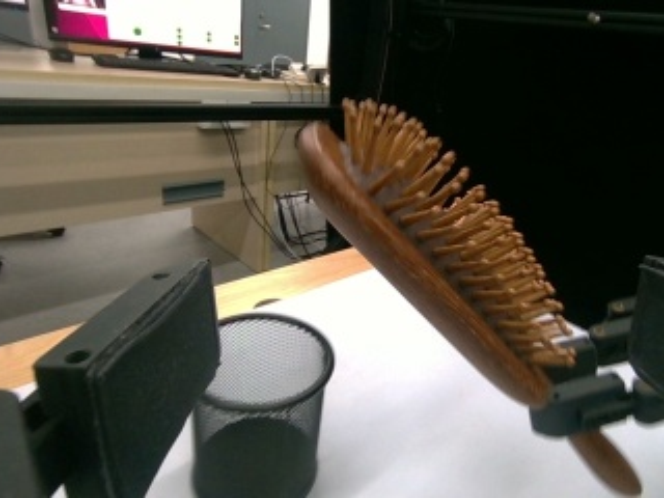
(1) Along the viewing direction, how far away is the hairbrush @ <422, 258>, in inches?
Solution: 5.3
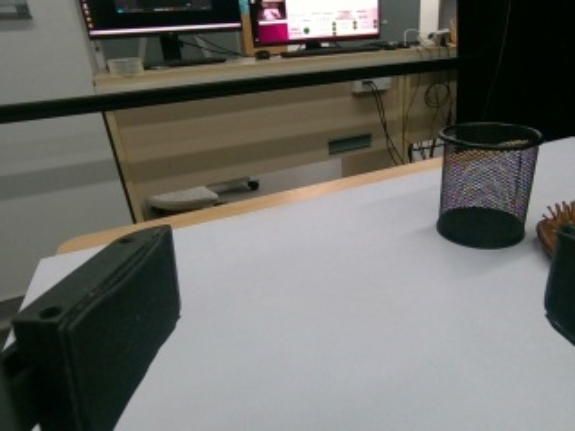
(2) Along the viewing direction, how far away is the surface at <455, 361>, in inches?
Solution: 9.1
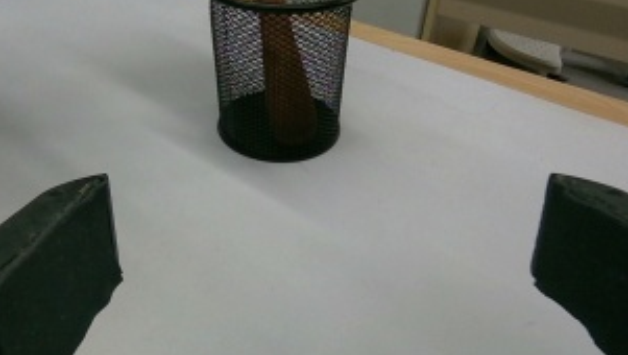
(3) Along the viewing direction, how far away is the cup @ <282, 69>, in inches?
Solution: 9.6
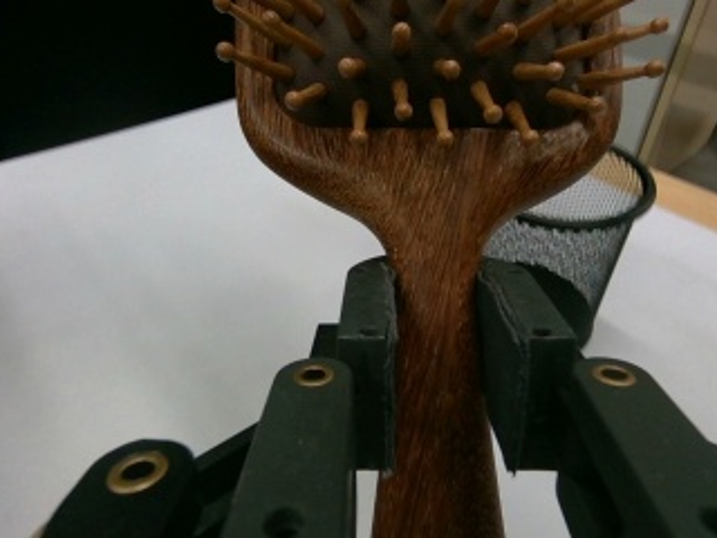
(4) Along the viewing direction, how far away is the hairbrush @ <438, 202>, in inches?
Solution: 3.3
